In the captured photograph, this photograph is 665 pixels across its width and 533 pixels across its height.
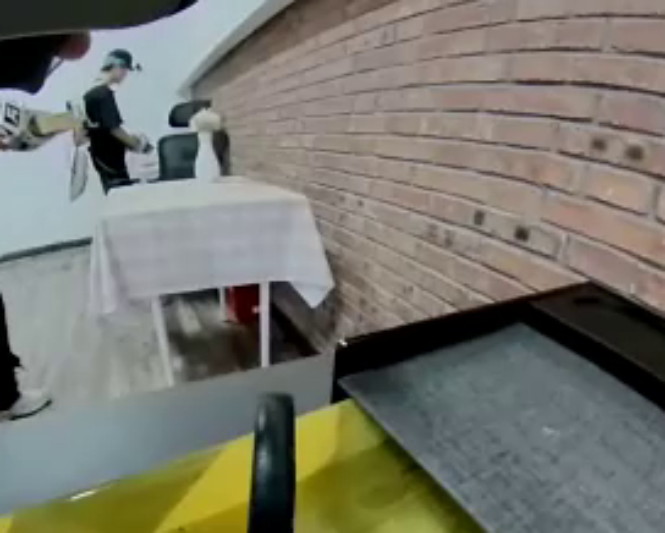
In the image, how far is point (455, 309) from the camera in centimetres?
89.7

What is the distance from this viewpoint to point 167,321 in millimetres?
2042

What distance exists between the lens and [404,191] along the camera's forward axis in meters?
1.05

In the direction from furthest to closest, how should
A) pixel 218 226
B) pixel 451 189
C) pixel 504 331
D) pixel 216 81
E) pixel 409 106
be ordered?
1. pixel 216 81
2. pixel 218 226
3. pixel 409 106
4. pixel 451 189
5. pixel 504 331

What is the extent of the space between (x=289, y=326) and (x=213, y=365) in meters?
0.46

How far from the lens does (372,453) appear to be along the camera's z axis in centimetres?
18.4

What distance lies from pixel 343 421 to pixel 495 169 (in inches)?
29.64

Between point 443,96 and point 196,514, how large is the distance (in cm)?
97.1

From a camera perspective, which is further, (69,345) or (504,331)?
(69,345)

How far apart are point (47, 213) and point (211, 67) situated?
2250 mm

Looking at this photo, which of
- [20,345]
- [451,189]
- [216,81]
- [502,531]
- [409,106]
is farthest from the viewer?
[216,81]

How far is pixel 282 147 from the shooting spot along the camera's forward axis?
178.3cm

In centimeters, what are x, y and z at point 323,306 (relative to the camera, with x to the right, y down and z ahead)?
(-3.5, 16.6, 155.8)

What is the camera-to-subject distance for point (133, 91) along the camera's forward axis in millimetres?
3264

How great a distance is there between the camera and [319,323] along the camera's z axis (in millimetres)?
1606

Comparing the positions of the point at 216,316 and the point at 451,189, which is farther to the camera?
the point at 216,316

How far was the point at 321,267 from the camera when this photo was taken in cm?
124.4

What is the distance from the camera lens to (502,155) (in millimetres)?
761

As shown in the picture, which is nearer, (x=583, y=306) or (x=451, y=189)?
(x=583, y=306)

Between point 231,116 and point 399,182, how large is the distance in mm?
1884

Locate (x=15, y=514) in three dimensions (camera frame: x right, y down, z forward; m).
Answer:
(-0.125, 0.090, 0.091)

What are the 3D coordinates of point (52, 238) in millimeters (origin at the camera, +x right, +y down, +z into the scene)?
(-2866, -464, 3331)
